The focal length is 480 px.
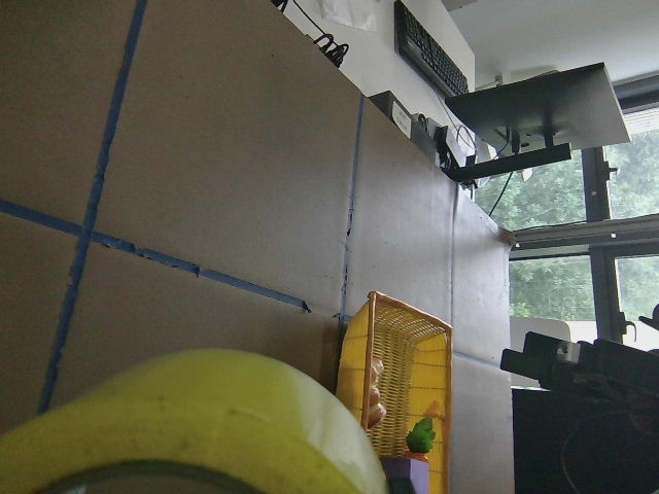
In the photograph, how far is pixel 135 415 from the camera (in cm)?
9.7

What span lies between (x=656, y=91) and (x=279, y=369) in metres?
3.231

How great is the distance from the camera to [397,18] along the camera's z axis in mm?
1196

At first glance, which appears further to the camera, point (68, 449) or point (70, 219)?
point (70, 219)

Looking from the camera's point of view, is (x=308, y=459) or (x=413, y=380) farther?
(x=413, y=380)

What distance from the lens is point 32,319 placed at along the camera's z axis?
389 millimetres

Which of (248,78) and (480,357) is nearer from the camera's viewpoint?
(248,78)

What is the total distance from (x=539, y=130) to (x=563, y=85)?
0.227 meters

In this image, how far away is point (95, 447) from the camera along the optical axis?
0.095 m

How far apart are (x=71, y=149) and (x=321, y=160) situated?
0.378 metres

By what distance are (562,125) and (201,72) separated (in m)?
0.944

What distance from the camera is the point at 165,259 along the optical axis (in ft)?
1.622

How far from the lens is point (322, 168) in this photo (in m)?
0.730

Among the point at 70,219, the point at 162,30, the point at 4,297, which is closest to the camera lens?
the point at 4,297

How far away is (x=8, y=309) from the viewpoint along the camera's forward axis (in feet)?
1.232

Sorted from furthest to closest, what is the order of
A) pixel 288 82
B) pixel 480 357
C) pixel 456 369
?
pixel 480 357 → pixel 456 369 → pixel 288 82

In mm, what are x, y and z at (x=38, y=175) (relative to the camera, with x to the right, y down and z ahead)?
(-246, -63, 403)

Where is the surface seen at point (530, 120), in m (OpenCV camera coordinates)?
(0.478, -0.308, 1.141)

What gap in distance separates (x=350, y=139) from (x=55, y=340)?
548 mm

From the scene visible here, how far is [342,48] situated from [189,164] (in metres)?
0.481

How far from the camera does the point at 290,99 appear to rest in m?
0.684

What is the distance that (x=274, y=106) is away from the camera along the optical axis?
0.654 metres

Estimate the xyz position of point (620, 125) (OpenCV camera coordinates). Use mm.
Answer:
(708, -305, 1164)
